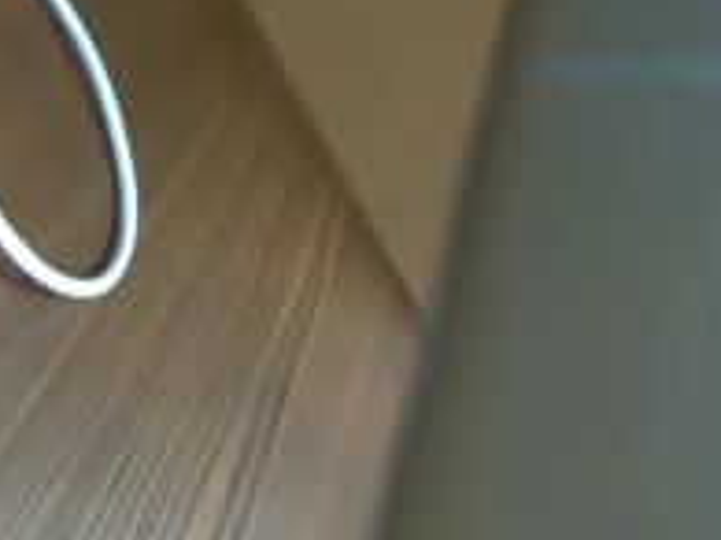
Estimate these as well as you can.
Range to the point at x=138, y=475? A rough figure will do. 0.57 m
ok so the point at x=264, y=153 and the point at x=42, y=197, which one is further away from the camera in this shot the point at x=264, y=153
depth of the point at x=356, y=223
A rough figure will do. 0.94 m
